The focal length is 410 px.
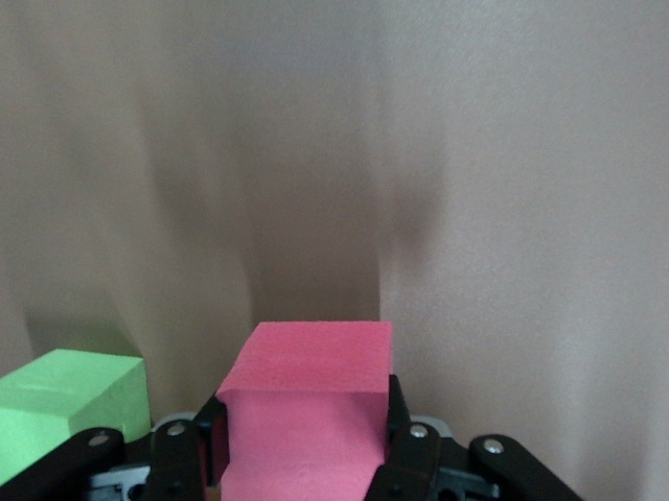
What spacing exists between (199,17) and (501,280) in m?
0.193

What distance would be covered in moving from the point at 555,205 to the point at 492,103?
0.055 meters

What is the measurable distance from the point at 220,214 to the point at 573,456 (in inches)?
8.99

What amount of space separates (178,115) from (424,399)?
0.198 meters

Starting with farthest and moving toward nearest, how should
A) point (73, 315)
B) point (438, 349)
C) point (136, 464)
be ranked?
point (73, 315) > point (438, 349) > point (136, 464)

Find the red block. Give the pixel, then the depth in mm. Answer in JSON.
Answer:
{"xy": [308, 401], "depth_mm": 129}

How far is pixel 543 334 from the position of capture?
0.202 meters

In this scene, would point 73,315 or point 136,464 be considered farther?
point 73,315

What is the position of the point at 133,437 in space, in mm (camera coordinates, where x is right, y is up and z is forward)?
(-121, -109, 238)

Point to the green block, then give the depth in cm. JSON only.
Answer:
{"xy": [63, 401], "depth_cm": 20.0}

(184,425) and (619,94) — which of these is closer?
(184,425)

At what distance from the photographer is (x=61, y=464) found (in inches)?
3.85

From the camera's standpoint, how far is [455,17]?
17.5 cm

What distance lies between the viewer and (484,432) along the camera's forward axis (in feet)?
0.722

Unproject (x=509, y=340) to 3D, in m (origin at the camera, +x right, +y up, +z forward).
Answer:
(0.088, -0.044, 0.206)

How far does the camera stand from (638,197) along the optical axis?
0.594 feet

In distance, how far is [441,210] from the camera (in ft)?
0.642

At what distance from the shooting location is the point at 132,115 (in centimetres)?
20.7

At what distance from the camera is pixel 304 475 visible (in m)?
0.134
